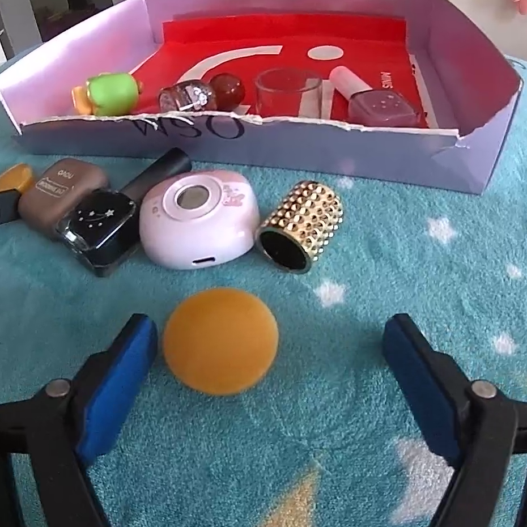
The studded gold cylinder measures 2 cm across.
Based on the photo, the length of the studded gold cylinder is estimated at 4 cm.
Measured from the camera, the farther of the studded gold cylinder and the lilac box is the lilac box.
